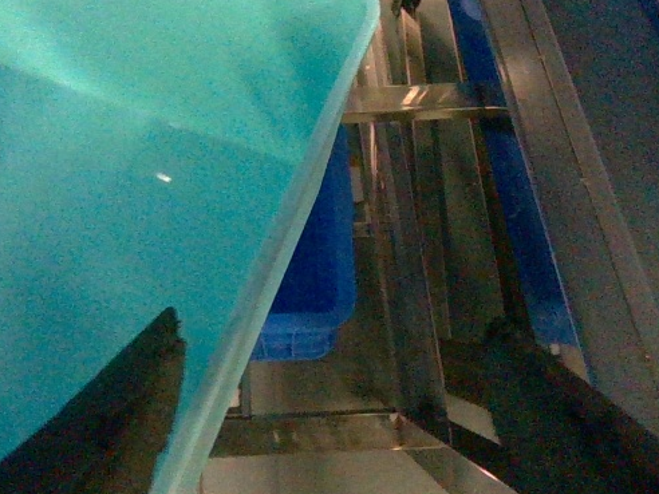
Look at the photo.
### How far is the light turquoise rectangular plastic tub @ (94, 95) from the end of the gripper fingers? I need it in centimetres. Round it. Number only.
19

